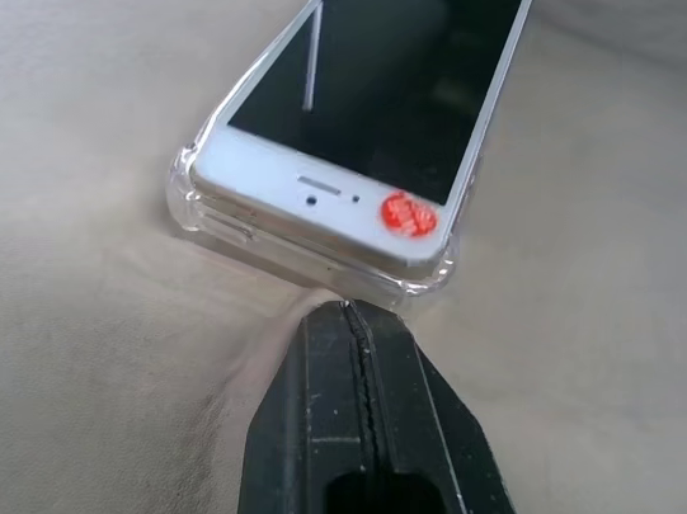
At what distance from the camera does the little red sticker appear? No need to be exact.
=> 10 centimeters.
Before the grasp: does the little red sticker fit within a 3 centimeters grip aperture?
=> Yes
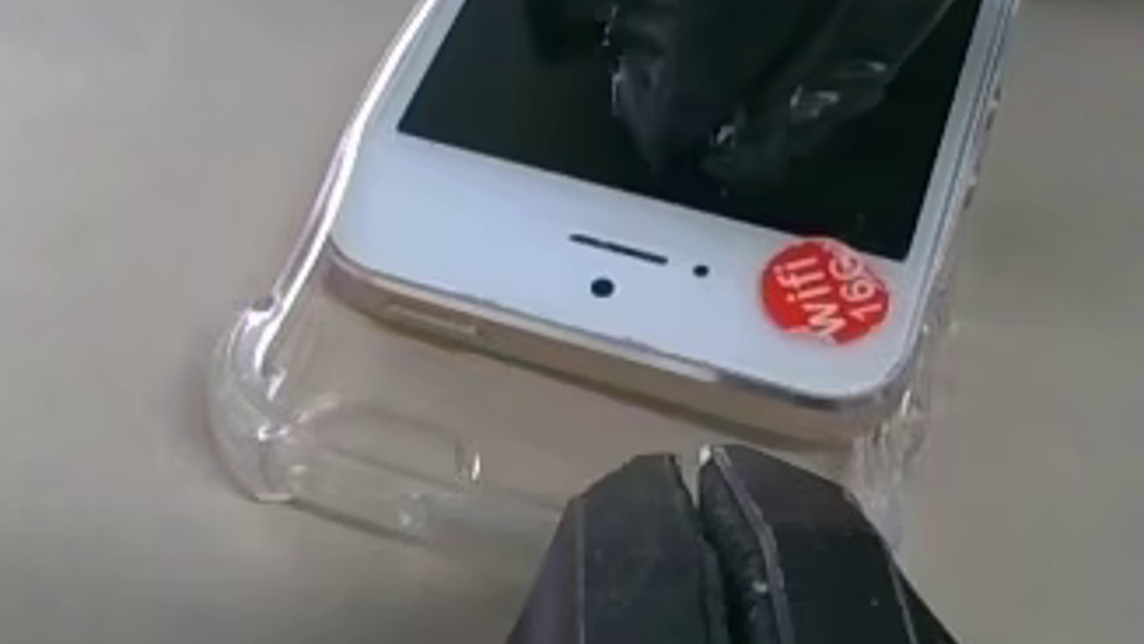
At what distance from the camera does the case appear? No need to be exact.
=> 11 centimeters.
